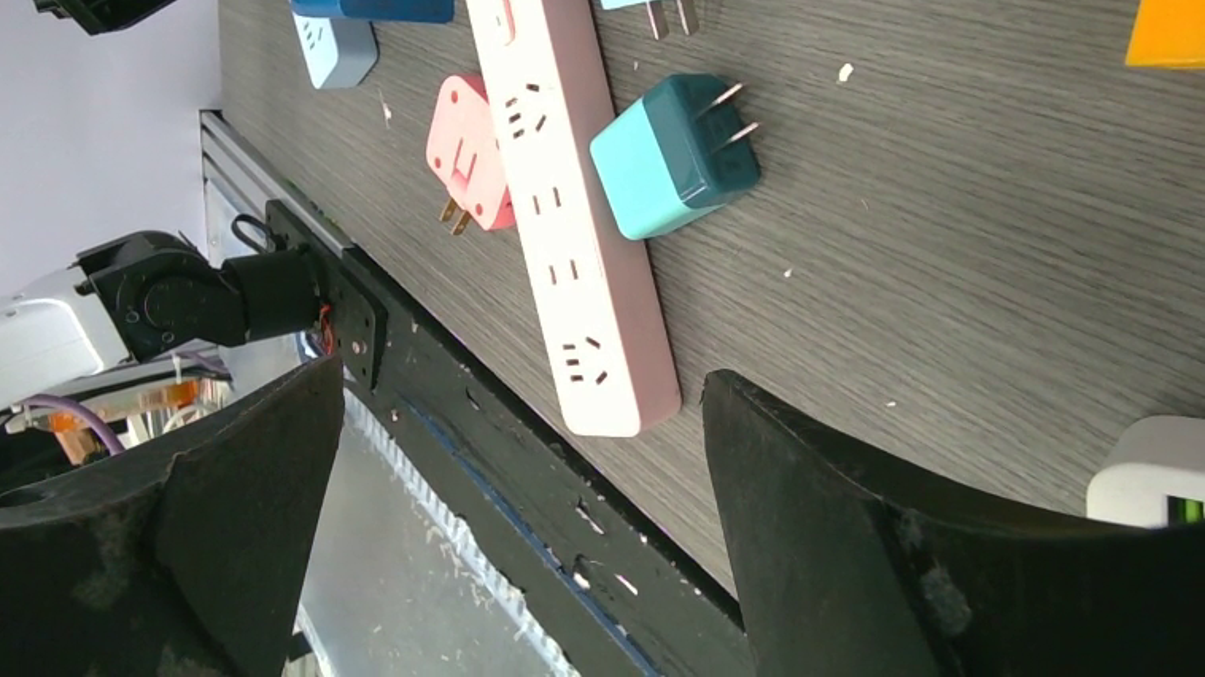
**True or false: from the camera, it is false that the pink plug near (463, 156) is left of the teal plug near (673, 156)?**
false

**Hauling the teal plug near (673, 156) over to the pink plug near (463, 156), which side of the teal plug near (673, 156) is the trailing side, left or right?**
right

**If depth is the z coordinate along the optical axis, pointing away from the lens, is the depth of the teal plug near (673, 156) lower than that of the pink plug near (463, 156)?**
yes

